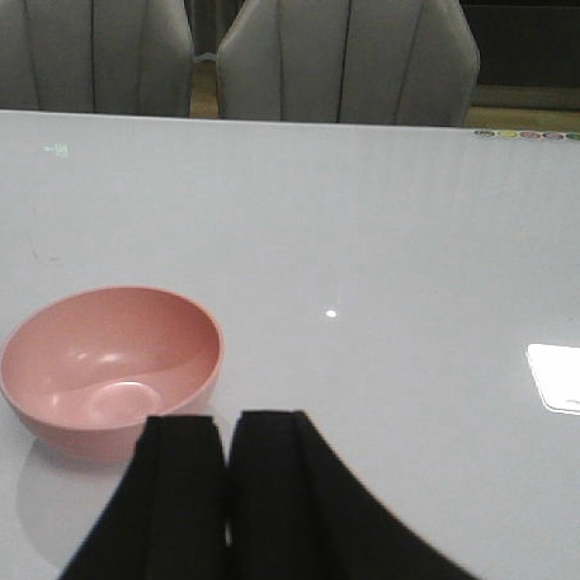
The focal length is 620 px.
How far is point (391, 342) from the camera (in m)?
0.471
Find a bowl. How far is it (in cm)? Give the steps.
Location: (107, 358)
Opposite edges: (23, 423), (201, 308)
Apparent size = √((201 − 23)² + (423 − 308)²) = 212 px
Physical size ≈ 13.1 cm
Depth = focal length × physical size / apparent size = 620 × 13.1 / 212 = 38.3 cm
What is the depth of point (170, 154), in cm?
78.3
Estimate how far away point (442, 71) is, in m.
1.115
